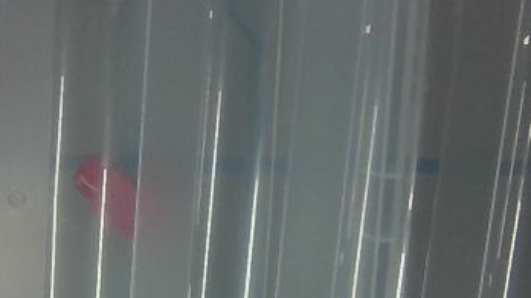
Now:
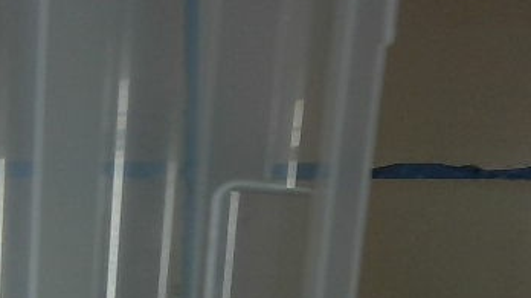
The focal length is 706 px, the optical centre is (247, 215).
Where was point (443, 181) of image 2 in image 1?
out of view
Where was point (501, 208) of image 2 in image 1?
out of view
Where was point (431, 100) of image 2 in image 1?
out of view
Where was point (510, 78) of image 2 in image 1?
out of view
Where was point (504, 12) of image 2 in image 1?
out of view
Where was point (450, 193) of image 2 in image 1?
out of view
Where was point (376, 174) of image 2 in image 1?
out of view
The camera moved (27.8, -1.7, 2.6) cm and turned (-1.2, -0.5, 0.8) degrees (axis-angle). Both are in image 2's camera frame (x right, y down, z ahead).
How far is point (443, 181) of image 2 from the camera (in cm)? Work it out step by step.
Same point in image 1: out of view, so can't triangulate
Depth: about 44.5 cm
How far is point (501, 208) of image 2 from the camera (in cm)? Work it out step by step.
Same point in image 1: out of view, so can't triangulate
Depth: about 44.8 cm
